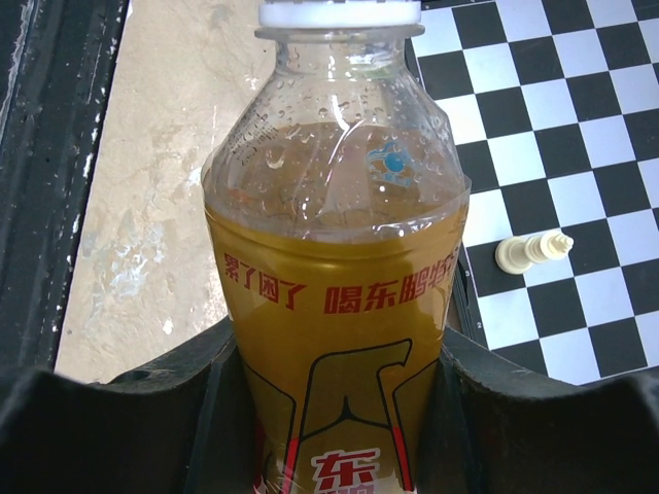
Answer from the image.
Is the spot at column 273, row 287 set back farther from the camera than the spot at column 50, row 468?
Answer: yes
How far away from the viewer does the spot at column 627, row 47 sit? Use cm. Tell me briefly.
Answer: Depth: 30.3 centimeters.
How far is the spot at column 423, row 288 located from the spot at column 585, row 245? Use cm. Answer in a sentence.
Answer: I get 25.9 centimeters.
How far away does the spot at column 585, row 245 sit from the point where this was shot? Use cm. Tell me briefly.
Answer: 28.1 centimeters, roughly.
Which is nearer in depth, the spot at column 607, row 79 or the spot at column 423, row 288? Tell me briefly.
Answer: Closer: the spot at column 423, row 288
Estimate the camera's range to the spot at column 87, row 214. Use cm. Tell me briefly.
Answer: Somewhere near 28.6 centimeters.
What's the 3D distance the spot at column 627, row 47 to the spot at column 273, row 287? Use cm. Answer in a sentence.
Answer: I'd say 36.5 centimeters.
